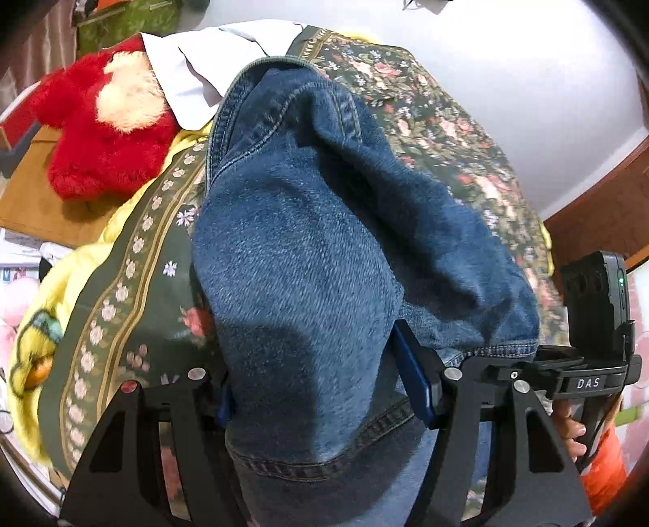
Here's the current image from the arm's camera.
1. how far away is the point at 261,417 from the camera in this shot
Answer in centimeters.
Approx. 7.6 centimetres.
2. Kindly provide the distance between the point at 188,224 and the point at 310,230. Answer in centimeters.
Approx. 11.4 centimetres.
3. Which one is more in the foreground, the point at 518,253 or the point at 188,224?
The point at 188,224.
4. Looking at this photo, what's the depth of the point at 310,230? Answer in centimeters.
Approx. 9.5 centimetres.
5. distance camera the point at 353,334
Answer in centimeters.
Approx. 8.6 centimetres.
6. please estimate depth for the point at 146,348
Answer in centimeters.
Approx. 11.2 centimetres.
